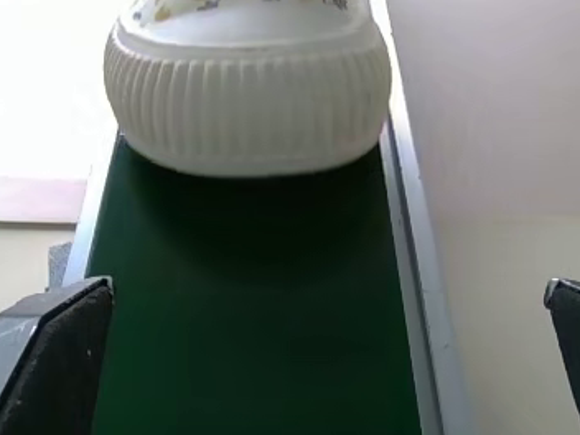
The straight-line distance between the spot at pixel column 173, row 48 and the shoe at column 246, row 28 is 0.02m.
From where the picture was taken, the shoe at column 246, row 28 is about 0.19m away.
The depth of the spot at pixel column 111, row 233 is 0.21m.
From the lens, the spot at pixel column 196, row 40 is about 0.19m away.
